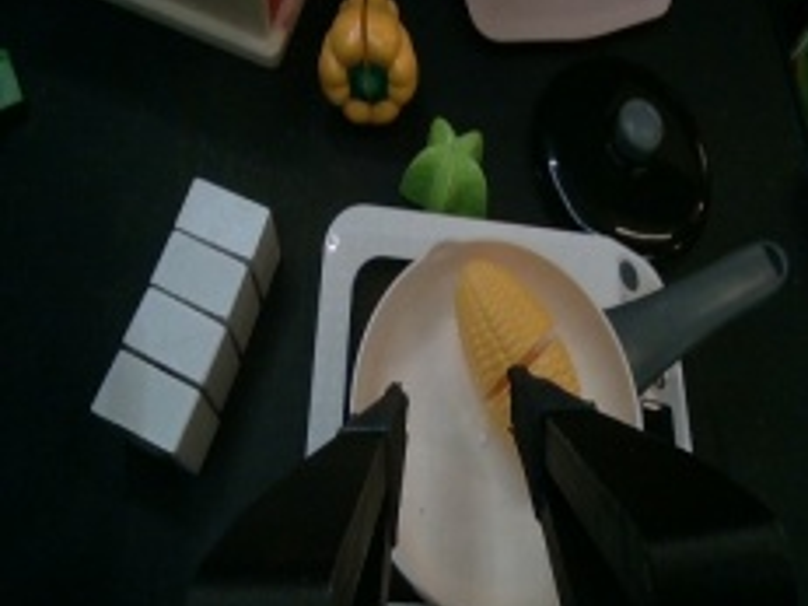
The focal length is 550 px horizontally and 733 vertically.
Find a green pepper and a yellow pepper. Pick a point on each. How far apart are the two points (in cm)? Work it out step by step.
Green pepper: pixel (438, 169), depth ≈ 27.9 cm
Yellow pepper: pixel (369, 54), depth ≈ 27.9 cm
Difference across the image ≈ 5.7 cm
Depth difference = 27.9 - 27.9 = 0.0 cm
Straight-line distance = √(difference across the image² + depth difference²) = √(5.7² + 0.0²) = 5.7 cm
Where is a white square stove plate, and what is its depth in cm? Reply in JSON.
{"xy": [376, 271], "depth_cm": 25.2}
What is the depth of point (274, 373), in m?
0.256
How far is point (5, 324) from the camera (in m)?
0.242
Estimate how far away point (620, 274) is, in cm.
27.1
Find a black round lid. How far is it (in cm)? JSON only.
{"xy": [645, 148], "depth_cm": 30.4}
